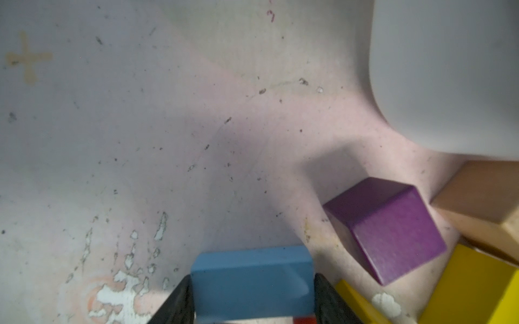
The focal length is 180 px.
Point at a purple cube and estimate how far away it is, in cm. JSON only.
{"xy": [387, 227], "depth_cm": 7.1}
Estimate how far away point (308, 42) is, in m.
0.090
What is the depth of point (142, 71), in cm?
9.3
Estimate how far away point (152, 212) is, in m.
0.100
